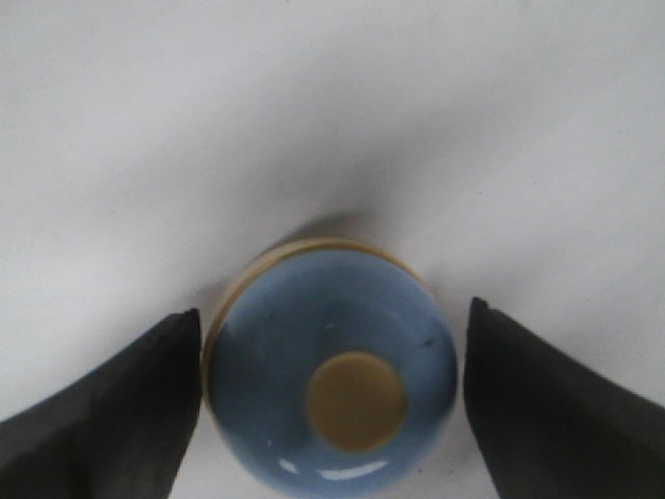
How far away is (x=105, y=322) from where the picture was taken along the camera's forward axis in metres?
0.14

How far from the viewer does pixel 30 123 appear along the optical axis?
14.5 centimetres

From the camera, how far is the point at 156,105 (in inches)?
5.84

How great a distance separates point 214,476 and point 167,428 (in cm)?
6.2

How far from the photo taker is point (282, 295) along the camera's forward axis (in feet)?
0.35

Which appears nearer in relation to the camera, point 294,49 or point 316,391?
point 316,391

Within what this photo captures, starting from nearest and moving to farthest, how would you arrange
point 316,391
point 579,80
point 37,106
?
point 316,391, point 37,106, point 579,80

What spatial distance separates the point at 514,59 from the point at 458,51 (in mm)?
19

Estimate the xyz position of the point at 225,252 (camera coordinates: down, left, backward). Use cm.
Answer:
(0.8, 3.2, -15.0)

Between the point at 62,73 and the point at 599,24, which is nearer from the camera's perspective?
the point at 62,73

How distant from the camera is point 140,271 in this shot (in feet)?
0.48

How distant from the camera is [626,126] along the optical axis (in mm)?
168

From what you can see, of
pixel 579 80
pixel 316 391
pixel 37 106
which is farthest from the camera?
pixel 579 80

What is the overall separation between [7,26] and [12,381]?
3.91 inches

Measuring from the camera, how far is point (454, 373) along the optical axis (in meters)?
0.11

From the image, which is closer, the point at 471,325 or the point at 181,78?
the point at 471,325

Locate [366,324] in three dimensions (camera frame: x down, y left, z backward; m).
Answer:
(0.020, -0.007, -0.105)

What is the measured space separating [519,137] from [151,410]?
0.432 ft

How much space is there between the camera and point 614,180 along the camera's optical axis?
16.7cm

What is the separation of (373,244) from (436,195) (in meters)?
0.03

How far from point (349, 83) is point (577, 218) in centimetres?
8.5

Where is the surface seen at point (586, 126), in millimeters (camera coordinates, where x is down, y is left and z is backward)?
(-32, -82, -166)

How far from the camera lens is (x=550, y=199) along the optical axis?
16.4 cm
